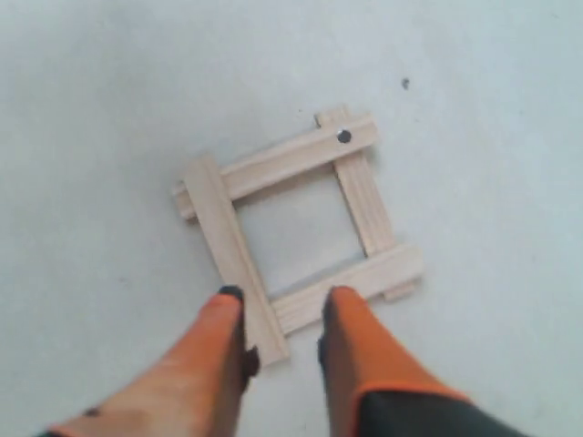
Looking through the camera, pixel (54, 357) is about 215 mm away.
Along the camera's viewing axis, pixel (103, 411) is 63 mm out.
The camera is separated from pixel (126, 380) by 220 mm.
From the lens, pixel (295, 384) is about 233 mm away.
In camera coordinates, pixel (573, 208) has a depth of 260 mm.
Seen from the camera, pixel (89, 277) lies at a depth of 218 mm.
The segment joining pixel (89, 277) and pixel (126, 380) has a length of 53 mm.
